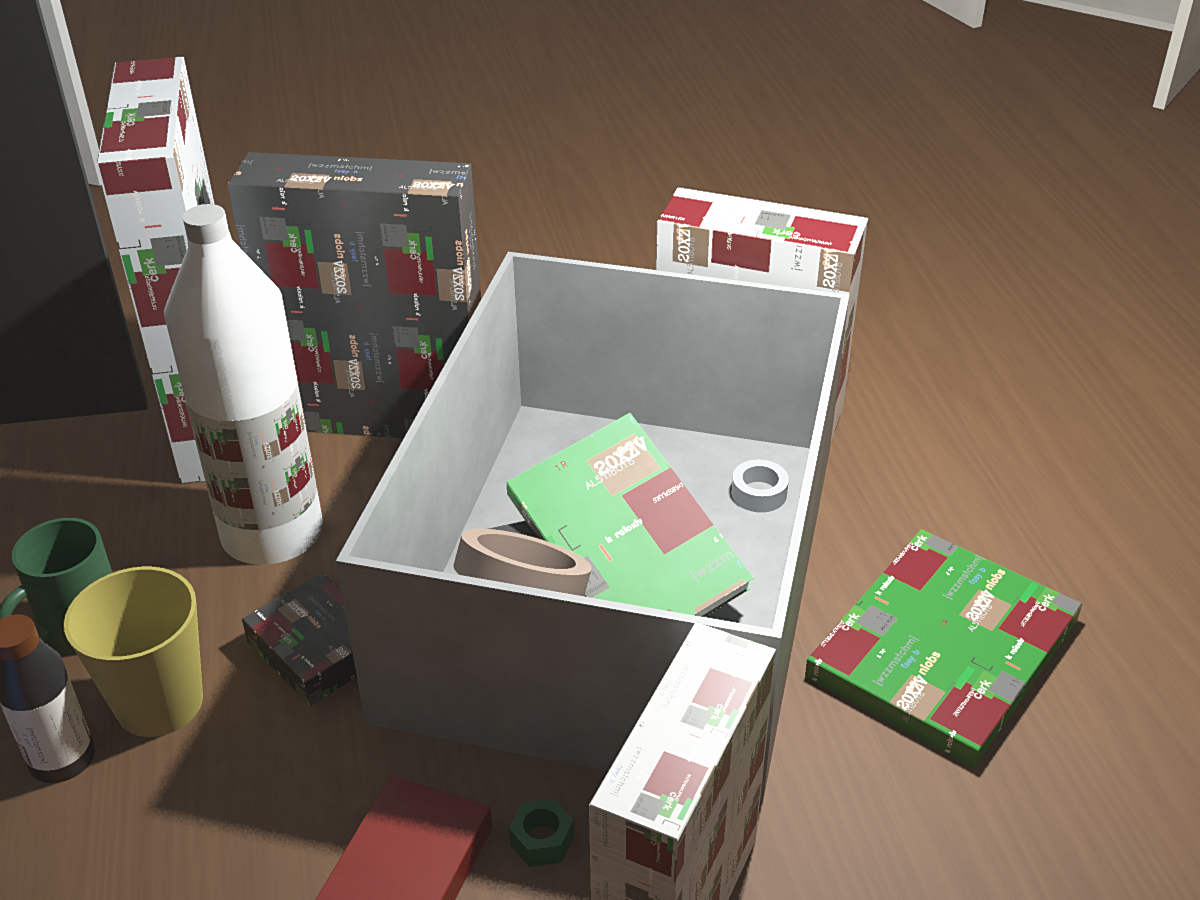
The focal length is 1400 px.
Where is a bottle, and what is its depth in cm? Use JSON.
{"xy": [242, 396], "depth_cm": 107.0}
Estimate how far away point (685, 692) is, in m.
0.82
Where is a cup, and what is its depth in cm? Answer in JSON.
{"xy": [135, 626], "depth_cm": 106.0}
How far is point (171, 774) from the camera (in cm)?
101.7
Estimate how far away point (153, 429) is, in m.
1.32
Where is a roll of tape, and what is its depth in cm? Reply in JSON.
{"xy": [757, 496], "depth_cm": 121.1}
